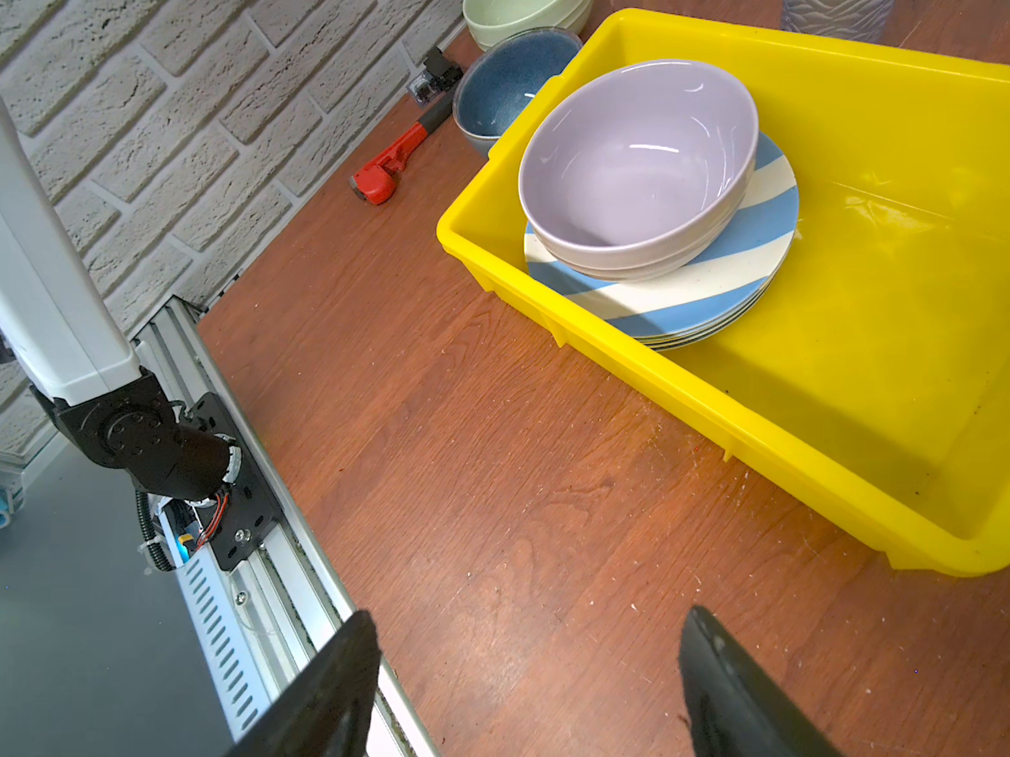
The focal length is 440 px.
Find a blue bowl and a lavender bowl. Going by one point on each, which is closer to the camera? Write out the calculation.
Blue bowl: pixel (528, 58), depth ≈ 46.8 cm
Lavender bowl: pixel (637, 161), depth ≈ 34.1 cm
Depths: 34.1 < 46.8
Closer: lavender bowl
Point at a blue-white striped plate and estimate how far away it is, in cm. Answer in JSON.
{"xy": [676, 308], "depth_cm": 30.8}
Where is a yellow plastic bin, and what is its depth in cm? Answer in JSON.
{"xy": [959, 335], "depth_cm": 28.2}
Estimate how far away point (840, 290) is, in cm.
31.7
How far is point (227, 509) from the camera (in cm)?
43.5
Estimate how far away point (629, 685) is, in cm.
27.8
